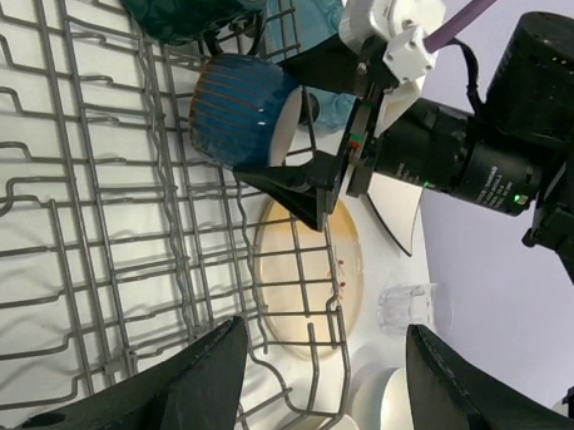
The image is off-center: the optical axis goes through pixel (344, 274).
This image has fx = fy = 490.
Operator: State the position of the blue striped cup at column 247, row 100 relative to the fingertips of the gripper as x, y, z values in centimetres, with the camera axes being x right, y down, z forward.
Robot: (-6.2, -14.0, 19.7)
Operator: The dark teal mug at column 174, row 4's position minus the fingertip position, in camera axes x right, y down, z forward, units of centimetres: what is it?
Robot: (-12.0, -21.8, 21.2)
